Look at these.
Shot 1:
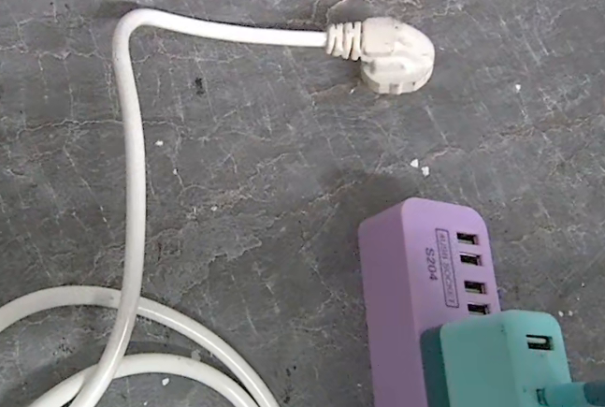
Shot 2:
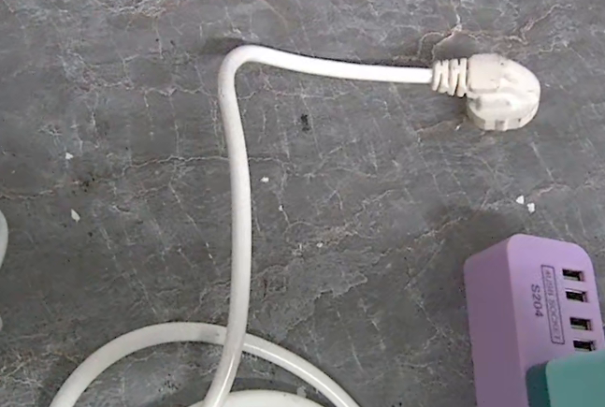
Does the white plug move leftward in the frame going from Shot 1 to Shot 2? no
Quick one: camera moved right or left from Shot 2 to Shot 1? right
